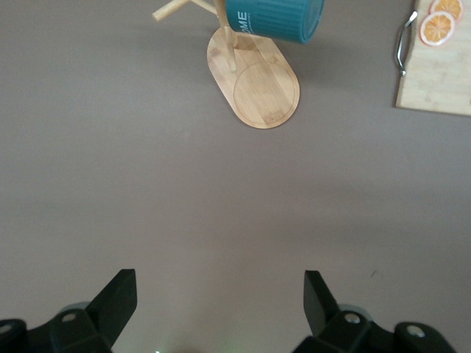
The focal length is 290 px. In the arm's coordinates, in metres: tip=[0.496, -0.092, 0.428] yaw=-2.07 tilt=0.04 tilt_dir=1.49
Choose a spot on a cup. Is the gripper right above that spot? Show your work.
Cup: at (274, 18)
Spot straight below the gripper: (240, 187)
Offset right in the image ~ 0.049 m
Offset up in the image ~ 0.230 m
Image right, in the arm's axes = (cos(yaw), sin(yaw)) = (cos(-2.07), sin(-2.07)) = (-0.479, -0.878)
Image up, in the arm's axes = (-sin(yaw), cos(yaw)) = (0.878, -0.479)
Move = offset right * image right + offset up * image up = 0.049 * (-0.479, -0.878) + 0.230 * (0.878, -0.479) = (0.178, -0.153) m
Target = tip + move = (0.496, -0.092) + (0.178, -0.153) = (0.674, -0.245) m
Distance to move = sqrt(0.178**2 + (-0.153)**2) = 0.235 m
Lined up (within 0.02 m)? 0.235 >= 0.02, so no
